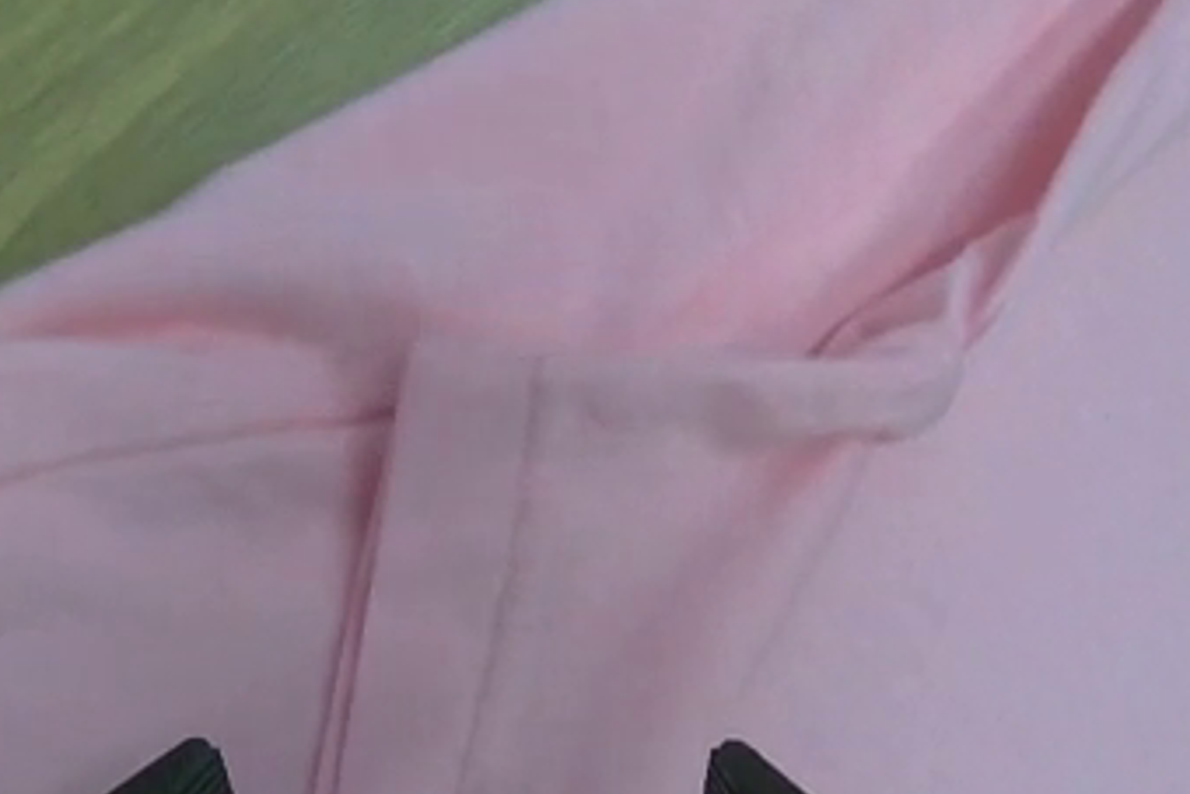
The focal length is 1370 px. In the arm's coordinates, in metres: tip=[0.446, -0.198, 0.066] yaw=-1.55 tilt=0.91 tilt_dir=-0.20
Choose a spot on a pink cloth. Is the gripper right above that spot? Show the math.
Pink cloth: at (488, 459)
Spot straight below the gripper: (392, 715)
Offset right in the picture ≈ 0.014 m
Offset up in the picture ≈ 0.035 m
Picture right, in the arm's axes = (cos(yaw), sin(yaw)) = (cos(-1.55), sin(-1.55)) = (0.021, -1.000)
Picture up, in the arm's axes = (-sin(yaw), cos(yaw)) = (1.000, 0.021)
Move = offset right × picture right + offset up × picture up = 0.014 × (0.021, -1.000) + 0.035 × (1.000, 0.021) = (0.035, -0.013) m
Goal = tip + move = (0.446, -0.198) + (0.035, -0.013) = (0.481, -0.211) m
Distance to move = √(0.035² + (-0.013)²) = 0.037 m
Lined up (within 0.02 m)? 0.037 ≥ 0.02, so no
